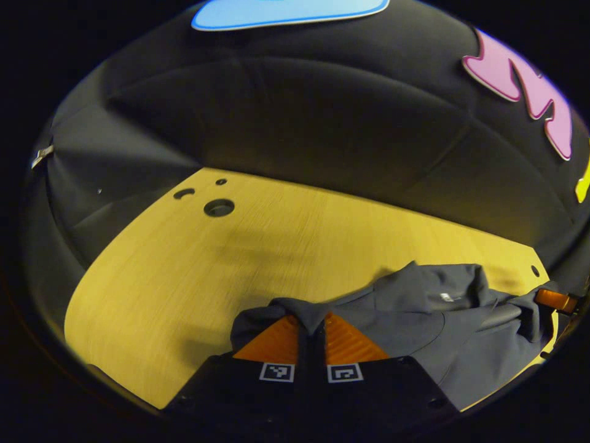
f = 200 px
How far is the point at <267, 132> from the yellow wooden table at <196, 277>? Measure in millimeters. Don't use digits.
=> Two hundred sixty-six millimetres.
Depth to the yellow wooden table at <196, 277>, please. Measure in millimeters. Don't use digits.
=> Two hundred seven millimetres.
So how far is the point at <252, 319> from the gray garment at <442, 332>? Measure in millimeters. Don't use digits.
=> Two hundred one millimetres.
